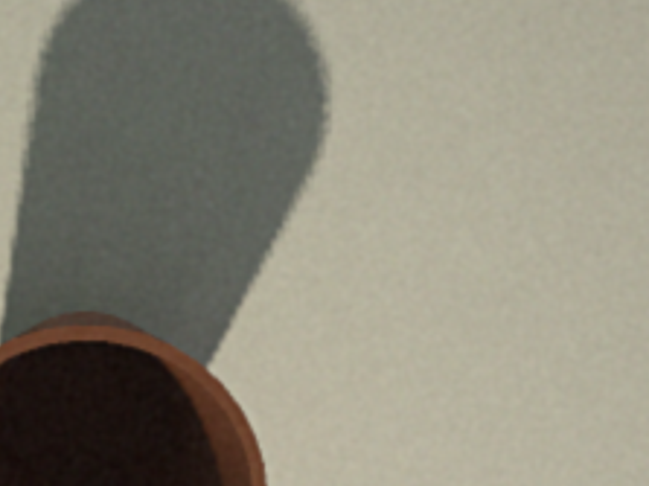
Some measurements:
Q: How far is pixel x=109, y=257 from where the picture was taken?
A: 31.7 cm.
Q: What depth does the camera see pixel x=135, y=449 at?
A: 32.0 cm.
Q: Taking 20 cm as the threshold, is pixel x=600, y=199 beyond it from the camera? (yes/no)
A: Yes.
Q: Judging from the image, how far is pixel x=507, y=403 from pixel x=464, y=193?
A: 6.2 cm.
Q: Let me know whether pixel x=507, y=403 is farther from the camera than 20 cm. (yes/no)
A: Yes.
Q: Please report the distance between the lens and pixel x=464, y=193.
A: 33.6 cm.
